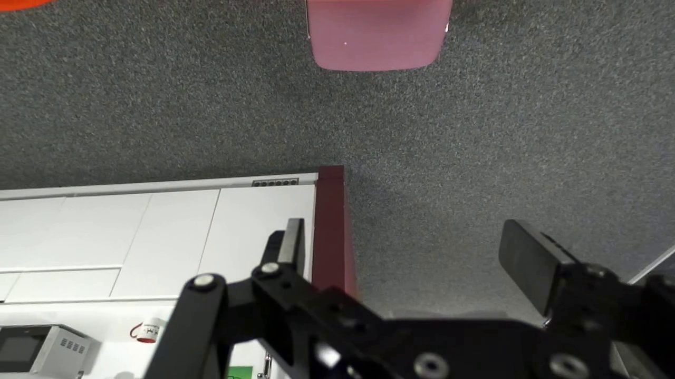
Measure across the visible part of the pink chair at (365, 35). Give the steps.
Actual size ≈ 42.1 cm
Endpoints: (308, 35), (445, 35)
Size in pixels = 445 - 308 = 137 px
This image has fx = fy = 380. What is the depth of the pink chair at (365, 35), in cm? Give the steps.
Depth = focal length * actual size / size in pixels = 380 * 42.1 / 137 = 116.8 cm
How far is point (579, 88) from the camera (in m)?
1.883
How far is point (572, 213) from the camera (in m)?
2.709
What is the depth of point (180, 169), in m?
2.364
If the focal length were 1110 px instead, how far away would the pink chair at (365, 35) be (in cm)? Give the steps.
Depth = focal length * actual size / size in pixels = 1110 * 42.1 / 137 = 341.1 cm
